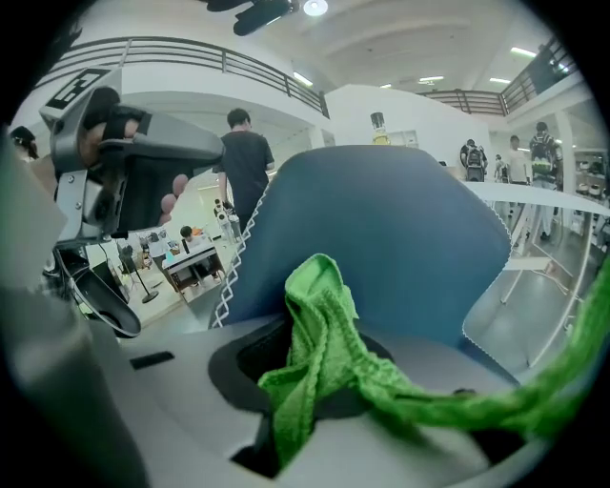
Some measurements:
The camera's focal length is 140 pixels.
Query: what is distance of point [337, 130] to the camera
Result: 295 centimetres
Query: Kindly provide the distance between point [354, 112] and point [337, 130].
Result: 57 centimetres
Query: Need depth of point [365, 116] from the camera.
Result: 244 centimetres
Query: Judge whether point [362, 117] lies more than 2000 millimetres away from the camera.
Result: Yes
